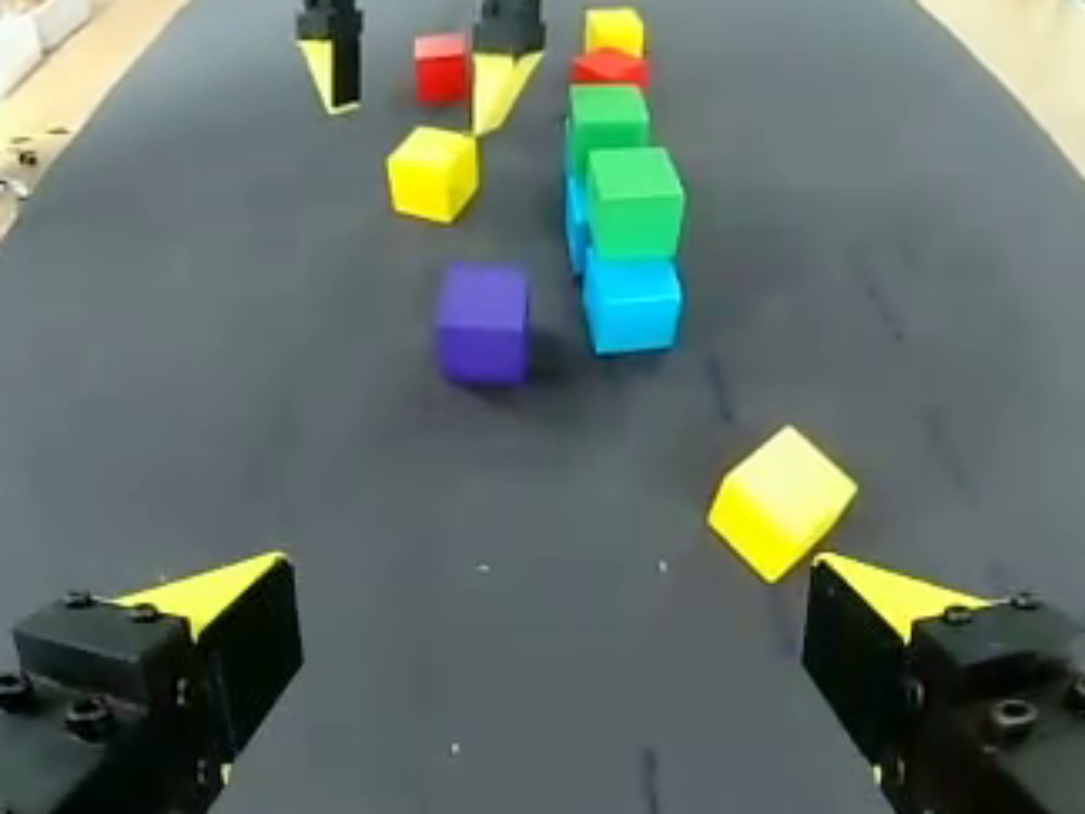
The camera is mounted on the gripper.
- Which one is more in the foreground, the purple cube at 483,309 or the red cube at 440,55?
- The purple cube
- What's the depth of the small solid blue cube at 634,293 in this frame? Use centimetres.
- 25.0 cm
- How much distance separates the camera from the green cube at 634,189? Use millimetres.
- 242 mm
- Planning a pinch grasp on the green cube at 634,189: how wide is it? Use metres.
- 0.033 m
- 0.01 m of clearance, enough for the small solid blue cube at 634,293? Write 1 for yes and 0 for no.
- 0
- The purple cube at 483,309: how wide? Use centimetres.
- 3.2 cm
